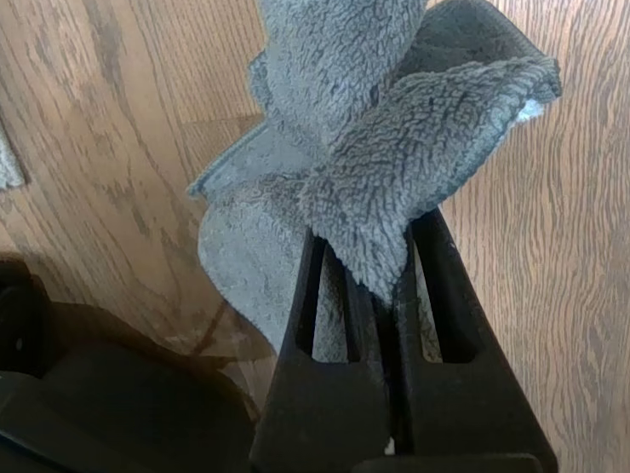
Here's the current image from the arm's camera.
Q1. How far does point (x=41, y=49) lie from the point of view of this shot?
[A] 72.1 centimeters
[B] 43.5 centimeters
A1. [B] 43.5 centimeters

Q2. distance camera point (x=85, y=195)
[A] 49.7 centimeters
[B] 87.3 centimeters
A2. [A] 49.7 centimeters

Q3. Please report the distance between the lens and point (x=197, y=60).
[A] 73.6 centimeters
[B] 43.0 centimeters
[C] 215.6 centimeters
[D] 126.0 centimeters
A3. [B] 43.0 centimeters

Q4. Work out whether point (x=536, y=17) or point (x=601, y=334) is the more distant one.
[A] point (x=536, y=17)
[B] point (x=601, y=334)
A4. [B] point (x=601, y=334)

Q5. Is point (x=568, y=135) less than 100 centimeters from the camera?
[A] Yes
[B] No
A5. [A] Yes

Q6. In this picture, how far from the camera is point (x=64, y=64)?
[A] 44.0 centimeters
[B] 25.2 centimeters
A6. [A] 44.0 centimeters

